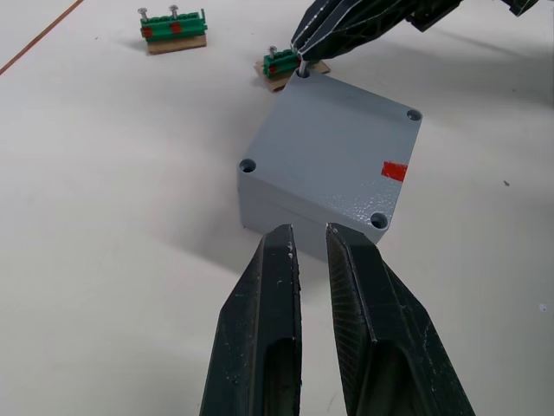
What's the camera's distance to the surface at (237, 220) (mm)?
195 mm
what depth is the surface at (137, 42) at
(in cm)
25.9 cm
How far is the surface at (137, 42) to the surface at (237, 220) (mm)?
172 mm
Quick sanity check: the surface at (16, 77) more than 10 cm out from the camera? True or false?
True
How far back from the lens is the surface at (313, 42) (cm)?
16.9 cm
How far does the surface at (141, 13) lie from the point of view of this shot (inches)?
9.4 in
